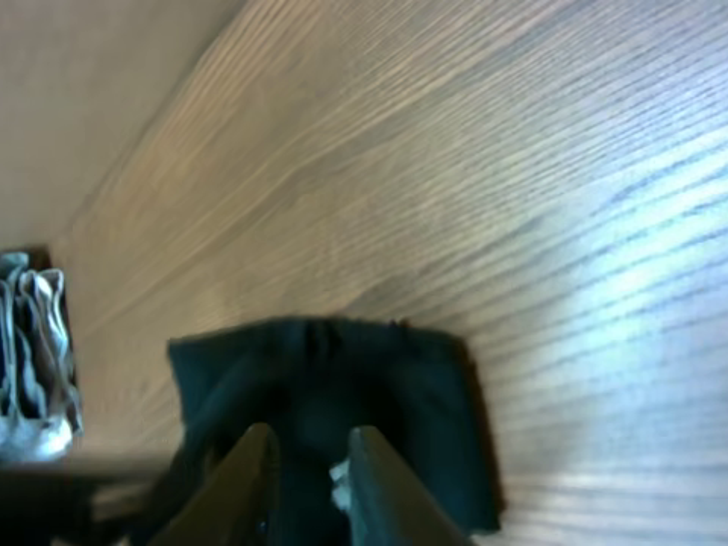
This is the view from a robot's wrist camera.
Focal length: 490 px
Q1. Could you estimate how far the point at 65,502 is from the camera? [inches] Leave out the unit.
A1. 6.2

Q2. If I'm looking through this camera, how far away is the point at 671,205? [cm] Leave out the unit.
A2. 22.1

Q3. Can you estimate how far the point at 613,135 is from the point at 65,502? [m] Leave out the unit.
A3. 0.266

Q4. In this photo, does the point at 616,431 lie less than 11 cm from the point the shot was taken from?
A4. nope

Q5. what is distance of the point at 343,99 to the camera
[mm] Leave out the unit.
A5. 329

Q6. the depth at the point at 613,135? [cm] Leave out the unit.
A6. 23.3

